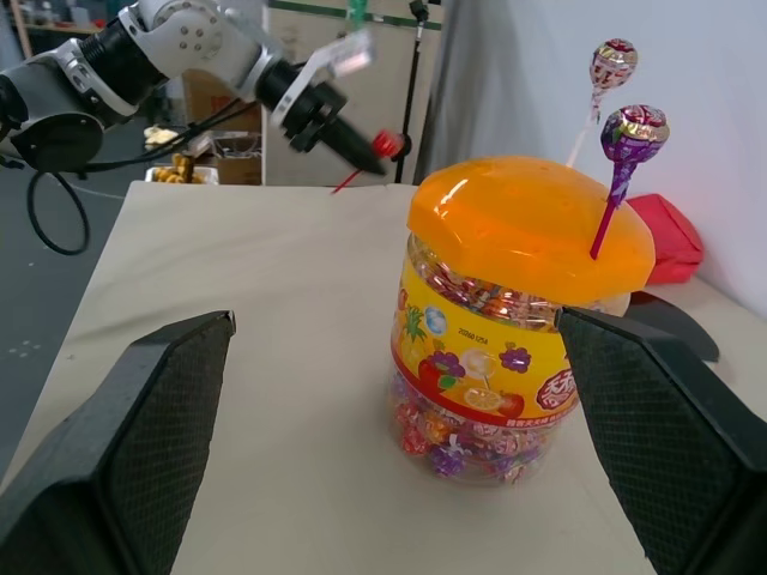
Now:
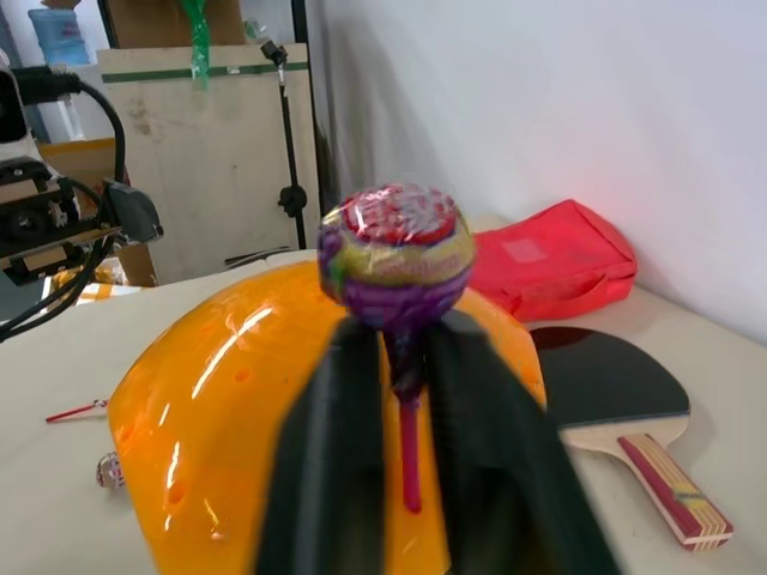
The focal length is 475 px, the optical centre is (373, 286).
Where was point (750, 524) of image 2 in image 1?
hidden
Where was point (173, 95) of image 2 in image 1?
[321, 29]
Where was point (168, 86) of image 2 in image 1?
[320, 21]
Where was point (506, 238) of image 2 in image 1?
hidden
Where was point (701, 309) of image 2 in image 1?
[748, 304]
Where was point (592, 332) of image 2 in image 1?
[656, 298]
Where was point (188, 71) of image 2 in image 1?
[343, 11]
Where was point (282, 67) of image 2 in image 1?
[422, 24]
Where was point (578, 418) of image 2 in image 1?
hidden
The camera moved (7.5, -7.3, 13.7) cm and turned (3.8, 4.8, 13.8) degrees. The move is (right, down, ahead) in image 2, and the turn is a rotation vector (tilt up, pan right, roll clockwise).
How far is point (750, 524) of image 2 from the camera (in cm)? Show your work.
Match in image 1: hidden, so can't triangulate
Estimated depth ~ 29.7 cm
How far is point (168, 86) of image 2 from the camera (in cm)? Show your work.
Match in image 1: (320, 21)
Lens distortion: small
With the camera's turn undone = (320, 21) rotated by (-3.8, -4.8, -13.8) degrees = (225, 81)
Disparity in x = 225 - 168 = 57 px
Pixels from centre = 225 - 373 = -148 px
Depth = (focal length * move right - pixels from centre * move ahead) / disparity = (475 * 7.5 - (-148) * 13.7) / 57 = (3562.5 - (-2027.6)) / 57 = 5590.1 / 57 = 98.1 cm
